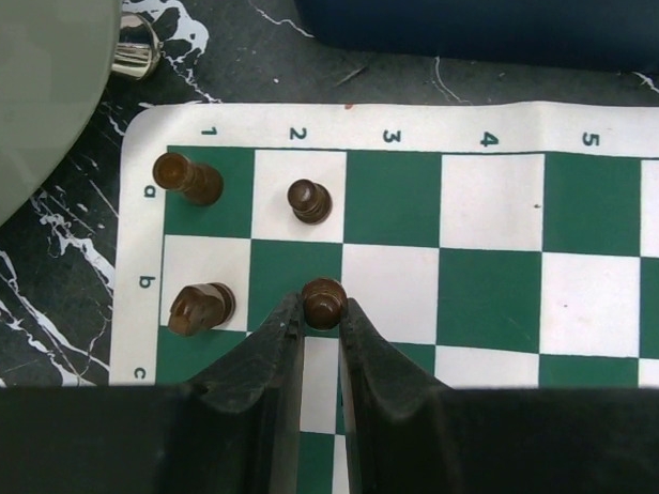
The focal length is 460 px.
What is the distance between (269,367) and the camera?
0.087m

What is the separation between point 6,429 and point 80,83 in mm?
149

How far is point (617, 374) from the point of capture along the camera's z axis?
0.167m

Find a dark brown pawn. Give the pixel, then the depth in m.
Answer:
[323,299], 0.140 m

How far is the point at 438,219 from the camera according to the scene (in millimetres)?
177

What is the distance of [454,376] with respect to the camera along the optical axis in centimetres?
17.3

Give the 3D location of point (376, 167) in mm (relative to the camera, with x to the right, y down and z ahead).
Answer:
(18, -31, 181)

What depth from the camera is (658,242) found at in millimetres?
168

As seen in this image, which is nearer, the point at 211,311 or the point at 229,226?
the point at 211,311

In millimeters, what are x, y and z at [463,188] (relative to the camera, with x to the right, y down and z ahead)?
(51, -22, 177)

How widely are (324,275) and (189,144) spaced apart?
77 mm

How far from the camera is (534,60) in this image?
175mm

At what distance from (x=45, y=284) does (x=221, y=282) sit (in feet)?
0.259

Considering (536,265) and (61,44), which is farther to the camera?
(536,265)

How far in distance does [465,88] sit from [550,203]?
0.180ft

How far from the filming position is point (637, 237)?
0.169 m

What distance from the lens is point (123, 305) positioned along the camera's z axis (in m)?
0.190

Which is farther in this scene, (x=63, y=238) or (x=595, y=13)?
(x=63, y=238)
